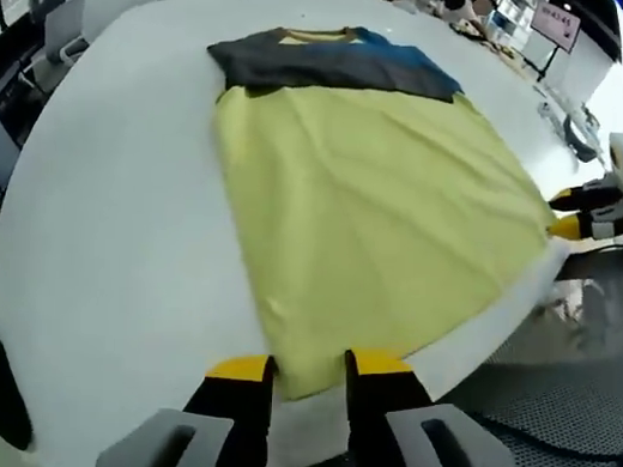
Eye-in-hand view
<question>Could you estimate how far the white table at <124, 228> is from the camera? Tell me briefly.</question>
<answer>It's roughly 137 millimetres from the lens.</answer>
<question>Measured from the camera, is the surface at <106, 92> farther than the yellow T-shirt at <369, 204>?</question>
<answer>Yep.</answer>
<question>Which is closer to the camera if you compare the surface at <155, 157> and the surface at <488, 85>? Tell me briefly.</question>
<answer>The surface at <155, 157> is nearer.</answer>
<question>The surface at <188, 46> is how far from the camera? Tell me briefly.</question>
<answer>It's about 264 millimetres away.</answer>
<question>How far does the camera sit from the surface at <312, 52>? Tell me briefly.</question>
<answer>266 millimetres or so.</answer>
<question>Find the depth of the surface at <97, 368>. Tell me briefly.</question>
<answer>Roughly 95 millimetres from the viewpoint.</answer>
